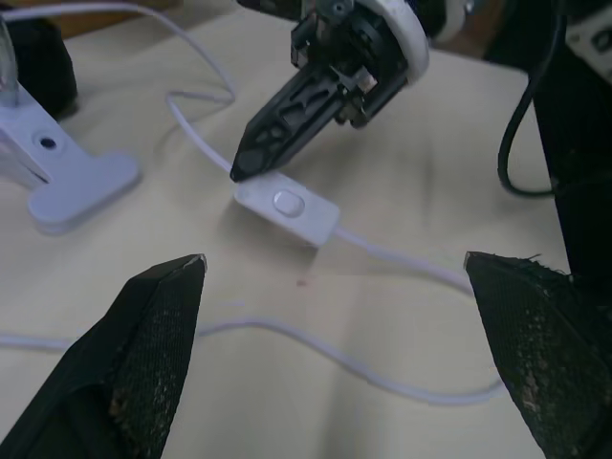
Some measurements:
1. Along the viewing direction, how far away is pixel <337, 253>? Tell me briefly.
23.4 centimetres.
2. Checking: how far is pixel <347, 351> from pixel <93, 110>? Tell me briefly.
Around 28.7 centimetres.
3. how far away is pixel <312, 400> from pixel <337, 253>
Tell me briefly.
Best guess: 9.1 centimetres.
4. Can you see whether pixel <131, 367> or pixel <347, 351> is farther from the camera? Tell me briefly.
My answer is pixel <347, 351>.
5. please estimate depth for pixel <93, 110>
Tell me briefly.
It's about 31.5 centimetres away.
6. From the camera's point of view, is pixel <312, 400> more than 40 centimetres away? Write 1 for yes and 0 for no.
0
